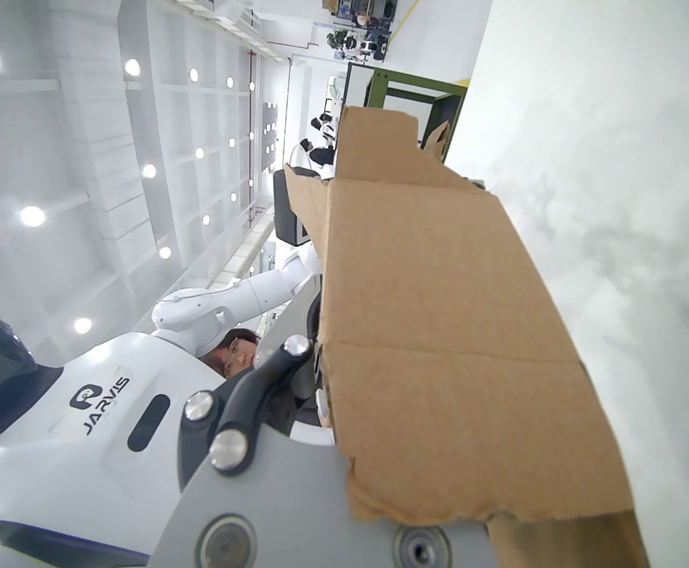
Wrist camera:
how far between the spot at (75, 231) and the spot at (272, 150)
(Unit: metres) 4.72
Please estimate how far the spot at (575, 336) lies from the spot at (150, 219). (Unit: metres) 6.16
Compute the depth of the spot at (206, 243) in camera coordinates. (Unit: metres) 6.22
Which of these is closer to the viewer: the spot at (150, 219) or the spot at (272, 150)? spot at (150, 219)
